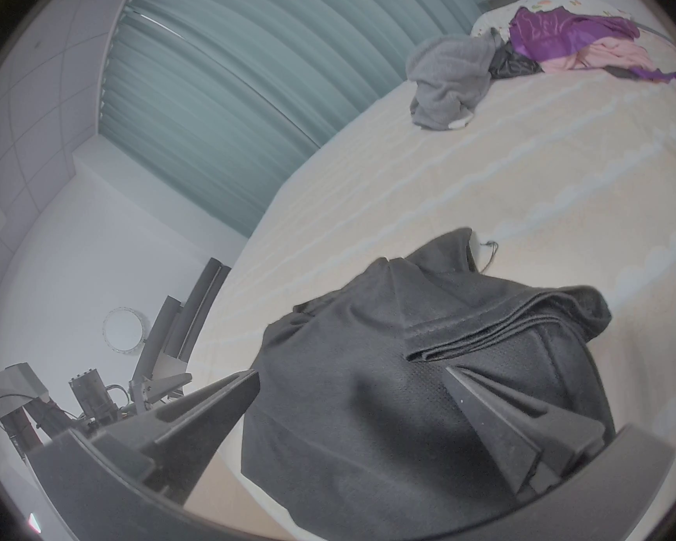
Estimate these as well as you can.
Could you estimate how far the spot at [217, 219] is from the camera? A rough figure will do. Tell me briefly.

Its depth is about 2.3 meters.

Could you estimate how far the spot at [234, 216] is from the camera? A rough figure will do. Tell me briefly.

Its depth is about 2.2 meters.

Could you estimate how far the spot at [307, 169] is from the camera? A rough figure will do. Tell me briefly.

Its depth is about 1.0 meters.

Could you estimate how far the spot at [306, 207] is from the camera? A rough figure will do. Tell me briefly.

Its depth is about 0.5 meters.

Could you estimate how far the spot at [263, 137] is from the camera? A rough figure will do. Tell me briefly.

Its depth is about 1.4 meters.

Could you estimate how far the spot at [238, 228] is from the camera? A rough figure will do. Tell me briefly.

Its depth is about 2.4 meters.

